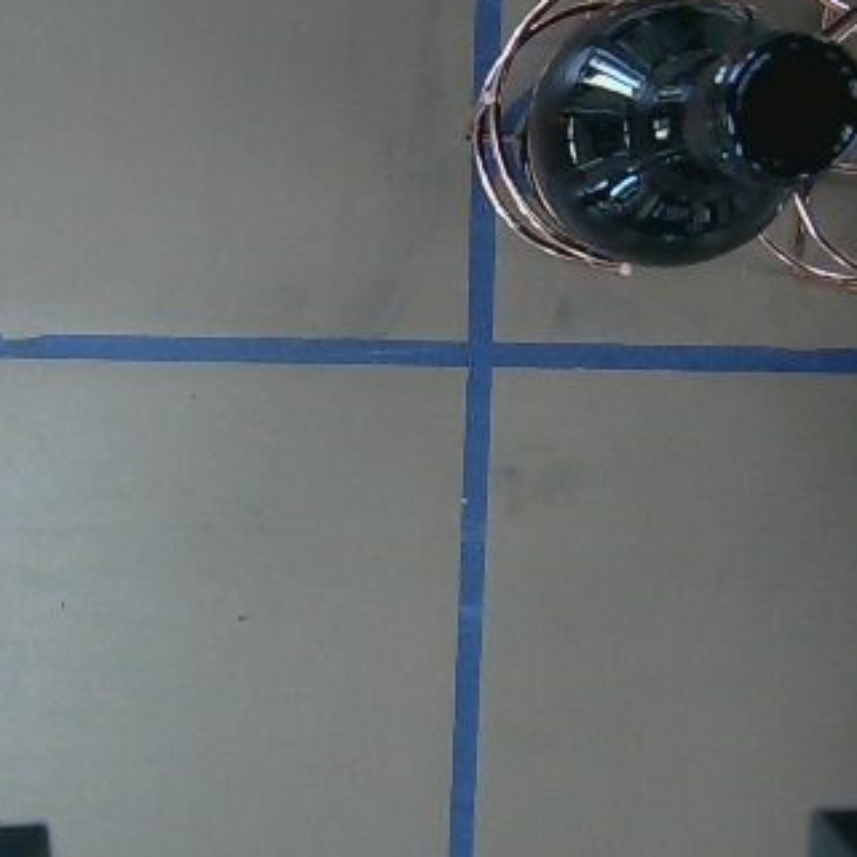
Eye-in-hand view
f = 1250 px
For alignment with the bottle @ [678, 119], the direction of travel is right.
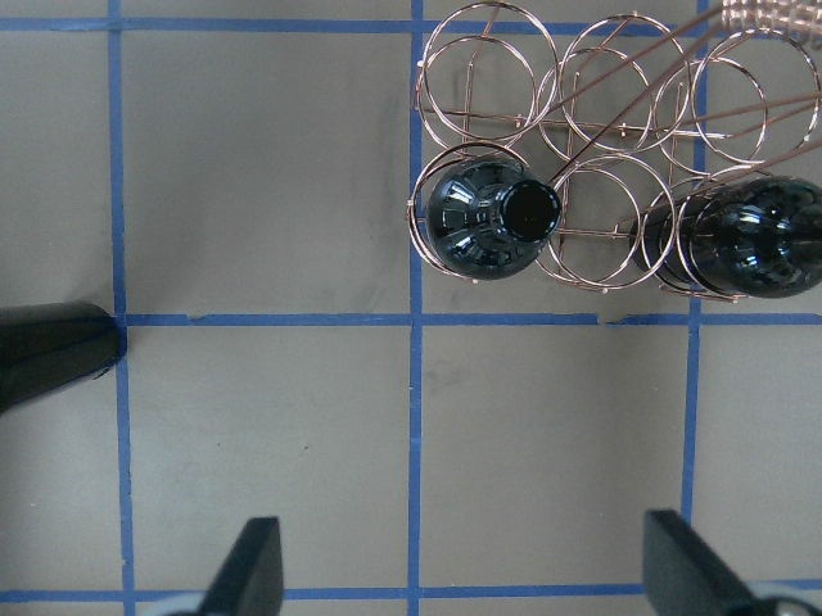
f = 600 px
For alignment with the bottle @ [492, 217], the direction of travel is right.
